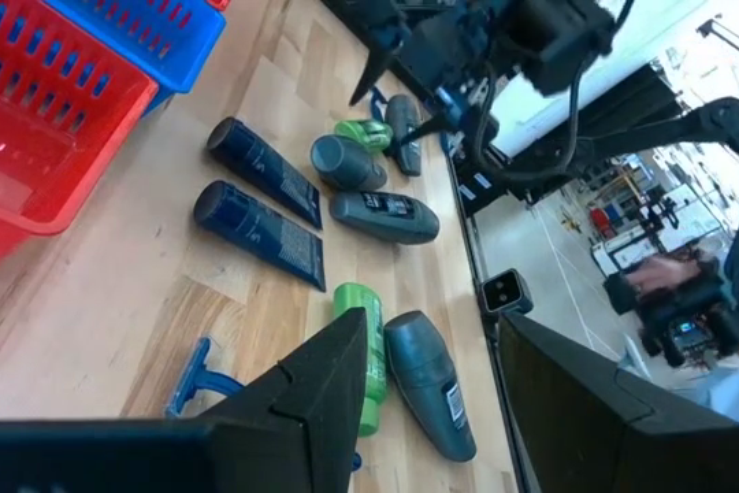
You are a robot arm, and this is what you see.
[request] How far should the green Pert tube located at (x=355, y=295) move left/right, up/down and forward/back, in the camera's frame, to reach where the dark blue tube located at (x=230, y=212) is?
A) 64 millimetres left, 49 millimetres up, 46 millimetres back
B) 64 millimetres right, 49 millimetres up, 46 millimetres back
C) 64 millimetres right, 49 millimetres down, 46 millimetres back
D) 64 millimetres left, 49 millimetres down, 46 millimetres back
[reply] A
[request] Which horizontal direction in the frame leads the red basket located at (x=51, y=97) to the green Pert tube located at (x=355, y=295)?
A) right
B) left
[reply] A
[request] The red basket located at (x=51, y=97) is the goal: which vertical direction on screen gets the dark blue tube located at (x=230, y=212) there?
A) down
B) up
[reply] B
